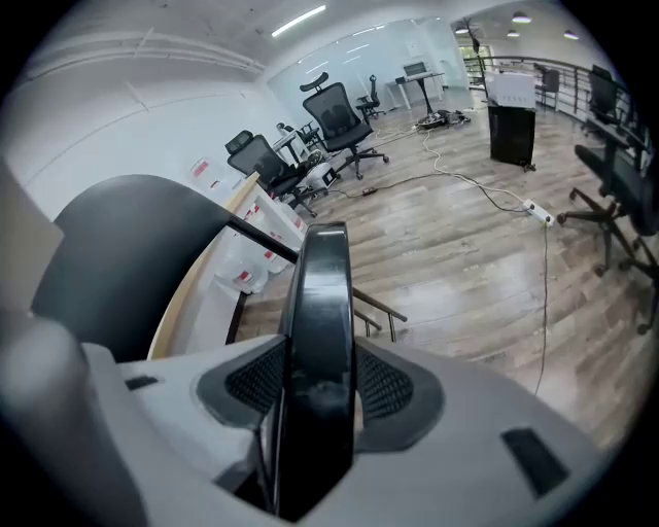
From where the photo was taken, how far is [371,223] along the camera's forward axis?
1.143m

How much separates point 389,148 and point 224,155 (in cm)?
221.4

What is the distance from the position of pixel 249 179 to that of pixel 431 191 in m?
1.238

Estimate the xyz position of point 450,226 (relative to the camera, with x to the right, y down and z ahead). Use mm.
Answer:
(792, -221, 779)

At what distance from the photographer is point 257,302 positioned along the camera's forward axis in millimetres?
1359

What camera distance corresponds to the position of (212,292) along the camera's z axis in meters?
1.199

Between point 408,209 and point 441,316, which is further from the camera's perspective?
point 408,209

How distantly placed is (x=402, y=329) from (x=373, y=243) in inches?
23.18

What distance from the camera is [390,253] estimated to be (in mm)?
915

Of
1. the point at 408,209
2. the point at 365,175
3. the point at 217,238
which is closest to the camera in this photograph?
the point at 217,238

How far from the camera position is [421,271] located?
754mm

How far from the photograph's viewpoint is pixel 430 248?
78.6cm

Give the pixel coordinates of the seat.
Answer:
(321, 300)

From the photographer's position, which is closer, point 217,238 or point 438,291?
point 217,238

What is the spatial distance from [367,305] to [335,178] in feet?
5.616

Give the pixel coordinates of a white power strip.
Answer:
(538, 213)

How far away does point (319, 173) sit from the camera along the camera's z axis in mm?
1769

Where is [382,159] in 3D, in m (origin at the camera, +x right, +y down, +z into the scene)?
(0.760, -1.280, 1.635)

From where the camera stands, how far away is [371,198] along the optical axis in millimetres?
1322
